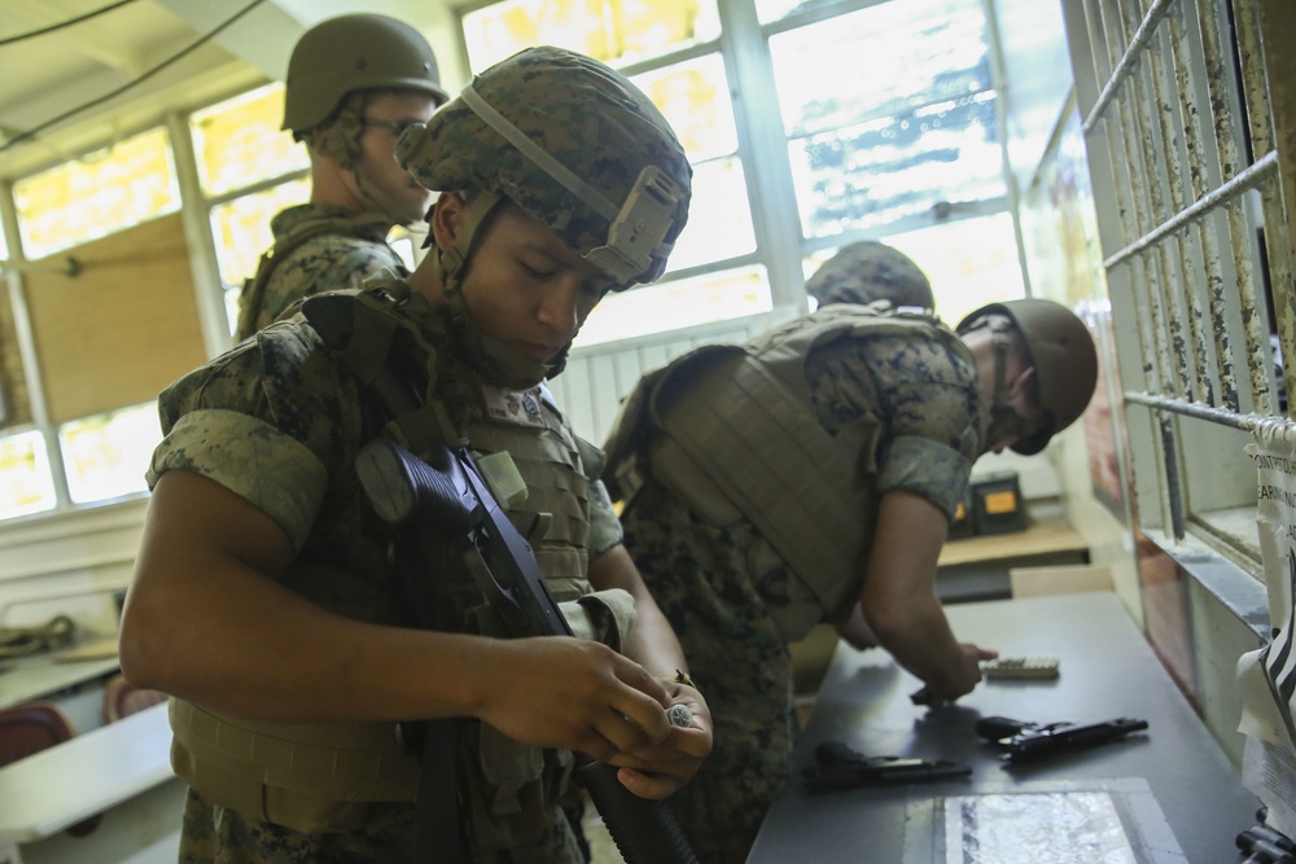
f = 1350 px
The camouflage flak vest at (765, 450) measures 0.4 m across.
The physical width of the combat helmet at (555, 167) comes out to 0.3 m.
The Euclidean distance from the pistol on counter at (872, 768) to the black pistol at (1051, 736) measures 0.2 m.
Measured end to end, the pistol on counter at (872, 768) is approximately 0.2 m.
Of the soldier wearing helmet at (345, 158) and the combat helmet at (555, 167), nearest the camera position is the combat helmet.
